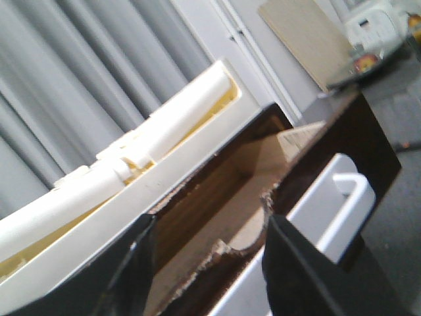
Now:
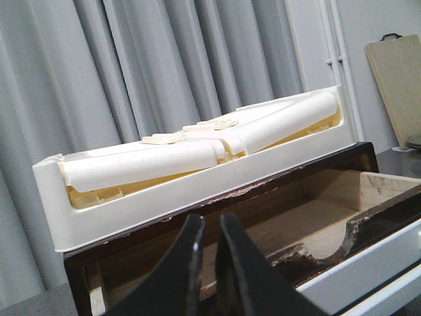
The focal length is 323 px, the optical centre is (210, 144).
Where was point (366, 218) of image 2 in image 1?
[275, 185]
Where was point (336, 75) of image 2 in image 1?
[242, 46]
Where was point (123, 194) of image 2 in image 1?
[26, 261]
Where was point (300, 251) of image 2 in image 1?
[218, 250]
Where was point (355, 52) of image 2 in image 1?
[252, 19]
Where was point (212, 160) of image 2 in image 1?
[117, 184]
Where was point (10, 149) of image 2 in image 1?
out of view
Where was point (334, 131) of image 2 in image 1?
[236, 105]
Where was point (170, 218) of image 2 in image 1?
[89, 266]
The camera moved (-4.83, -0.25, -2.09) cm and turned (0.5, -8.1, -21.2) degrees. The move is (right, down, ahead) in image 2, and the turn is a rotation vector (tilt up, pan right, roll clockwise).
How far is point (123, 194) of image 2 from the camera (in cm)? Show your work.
Same point in image 1: (26, 261)
Lens distortion: small
With the camera's turn undone = (26, 261) rotated by (-0.5, 8.1, 21.2) degrees = (54, 194)
Parallax in x = 54 - 123 = -69 px
Pixels from centre = 54 - 210 = -156 px
Depth = (focal length · move right - pixels from centre · move ahead) / parallax = (323 · (-4.83) - (-156) · (-2.09)) / (-69) = (-1560.09 - 326.04) / (-69) = -1886.13 / (-69) = 27.3 cm
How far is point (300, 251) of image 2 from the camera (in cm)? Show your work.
Same point in image 1: (218, 250)
Lens distortion: small
With the camera's turn undone = (218, 250) rotated by (-0.5, 8.1, 21.2) degrees = (223, 258)
Parallax in x = 223 - 300 = -77 px
Pixels from centre = 223 - 210 = 13 px
Depth = (focal length · move right - pixels from centre · move ahead) / parallax = (323 · (-4.83) - 13 · (-2.09)) / (-77) = (-1560.09 - (-27.17)) / (-77) = -1532.92 / (-77) = 19.9 cm
